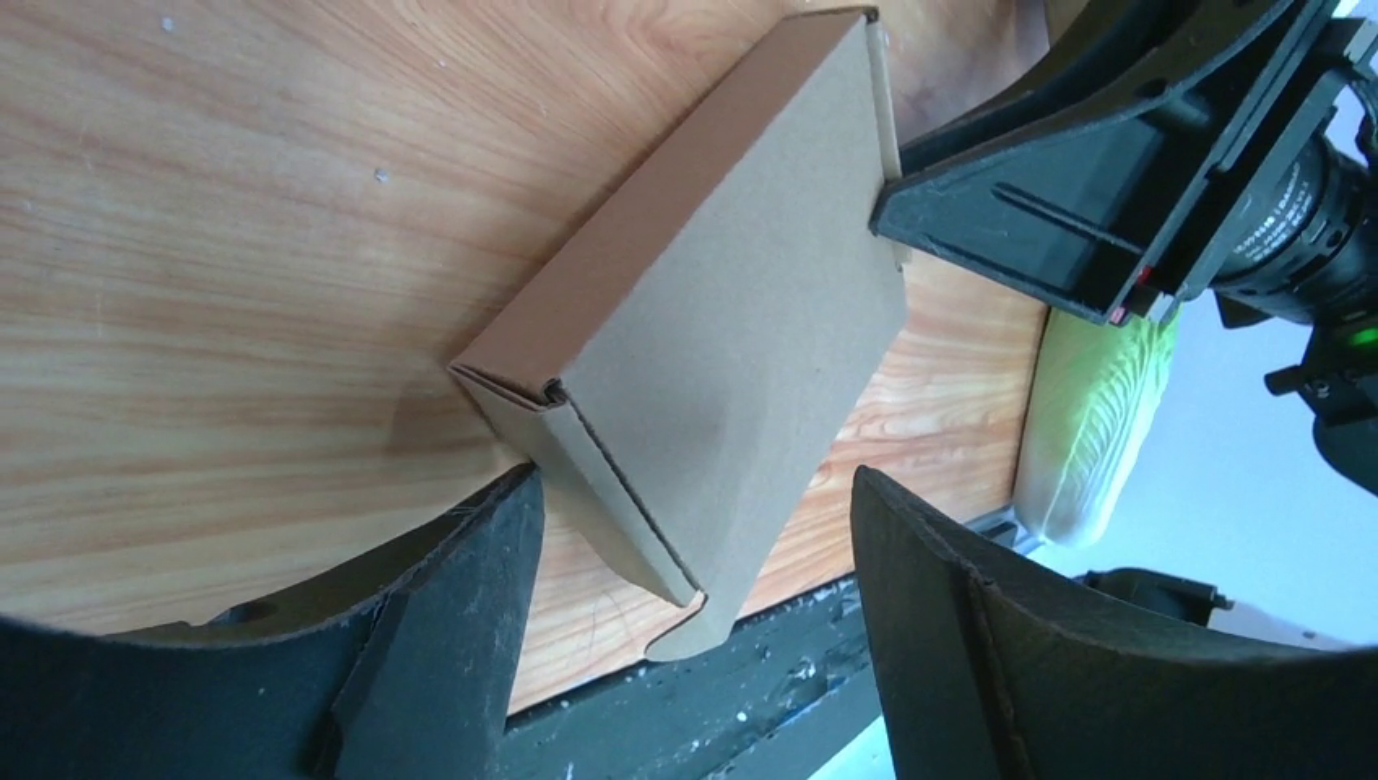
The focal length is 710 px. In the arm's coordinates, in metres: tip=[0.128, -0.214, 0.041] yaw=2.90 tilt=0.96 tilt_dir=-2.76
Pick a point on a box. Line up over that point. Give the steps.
Box: pixel (671, 364)
Going straight down, the gripper lands at: (682, 473)
Error right in the picture ≈ -0.002 m
Error up in the picture ≈ 0.025 m
Picture right, in the arm's axes = (cos(yaw), sin(yaw)) = (cos(2.90), sin(2.90)) = (-0.971, 0.239)
Picture up, in the arm's axes = (-sin(yaw), cos(yaw)) = (-0.239, -0.971)
Move = error right * picture right + error up * picture up = -0.002 * (-0.971, 0.239) + 0.025 * (-0.239, -0.971) = (-0.004, -0.025) m
New position = tip + move = (0.128, -0.214) + (-0.004, -0.025) = (0.124, -0.239) m
Distance to move = sqrt((-0.004)^2 + (-0.025)^2) = 0.025 m
Lined up before the move (within 0.02 m)? 0.025 >= 0.02, so no
